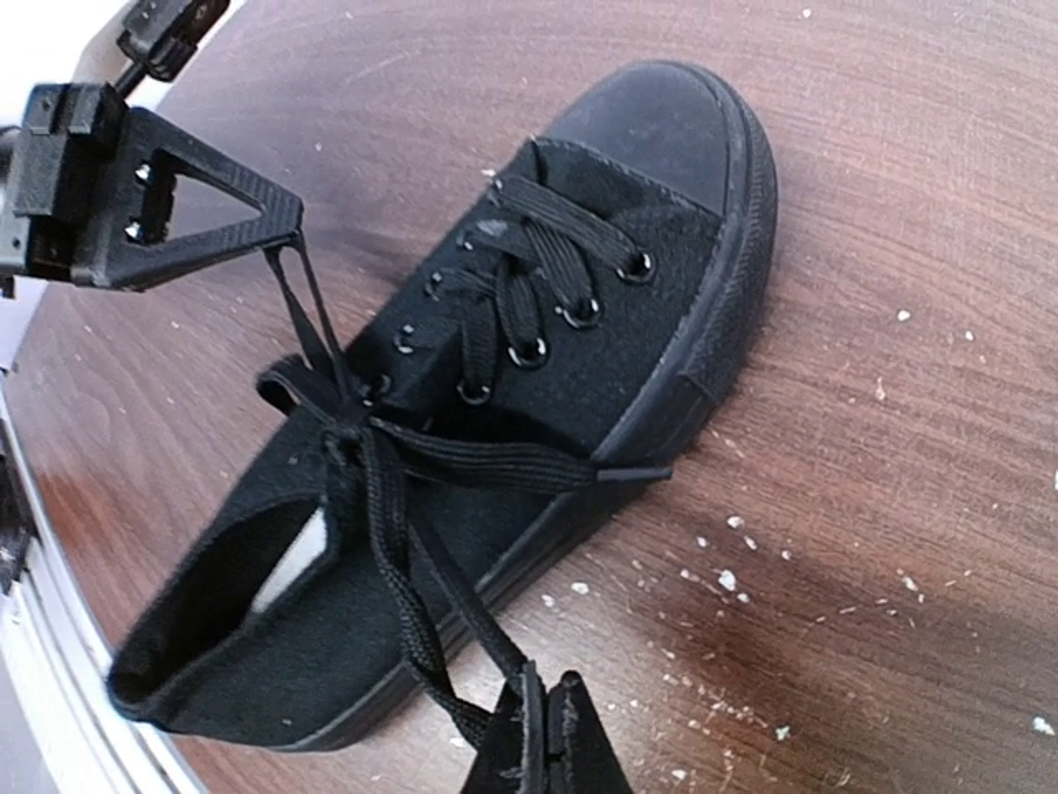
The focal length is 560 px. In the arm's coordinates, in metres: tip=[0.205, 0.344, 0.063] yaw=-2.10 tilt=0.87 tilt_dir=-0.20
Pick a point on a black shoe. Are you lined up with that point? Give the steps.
Black shoe: pixel (559, 348)
Where the gripper would land if it went straight down: (618, 665)
Offset right in the picture ≈ 0.000 m
Offset up in the picture ≈ 0.075 m
Picture right, in the arm's axes = (cos(yaw), sin(yaw)) = (cos(-2.10), sin(-2.10)) = (-0.505, -0.863)
Picture up, in the arm's axes = (-sin(yaw), cos(yaw)) = (0.863, -0.505)
Move = offset right × picture right + offset up × picture up = 0.000 × (-0.505, -0.863) + 0.075 × (0.863, -0.505) = (0.065, -0.038) m
Target = tip + move = (0.205, 0.344) + (0.065, -0.038) = (0.270, 0.306) m
Distance to move = √(0.065² + (-0.038)²) = 0.075 m
Lined up (within 0.02 m)? 0.075 ≥ 0.02, so no
